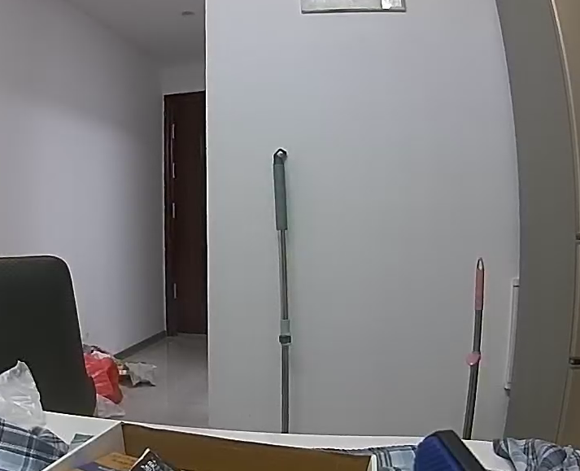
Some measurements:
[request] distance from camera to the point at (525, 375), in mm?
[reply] 1239 mm
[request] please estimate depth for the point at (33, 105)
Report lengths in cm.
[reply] 247.3 cm
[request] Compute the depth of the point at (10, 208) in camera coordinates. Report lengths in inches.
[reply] 90.1 in
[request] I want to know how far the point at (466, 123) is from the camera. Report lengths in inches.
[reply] 55.8 in
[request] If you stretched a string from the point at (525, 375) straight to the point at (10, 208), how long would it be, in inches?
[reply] 94.5 in
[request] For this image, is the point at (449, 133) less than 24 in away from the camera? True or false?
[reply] false
